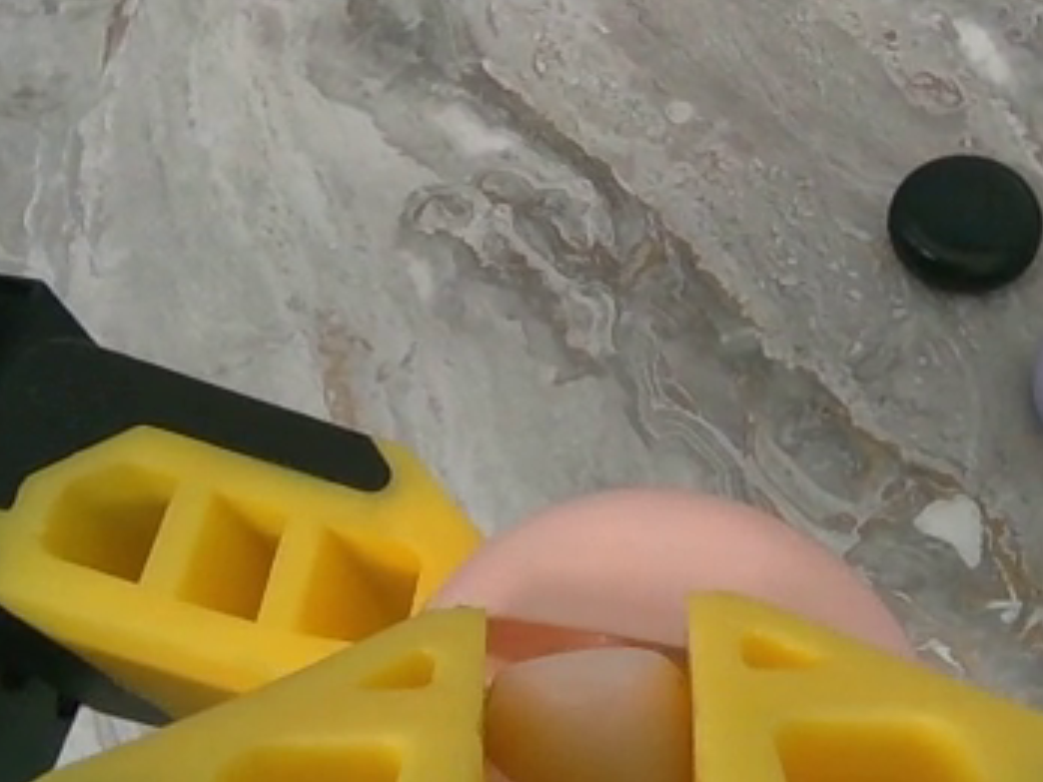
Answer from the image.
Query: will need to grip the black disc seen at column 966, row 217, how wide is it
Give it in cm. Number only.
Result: 4.8
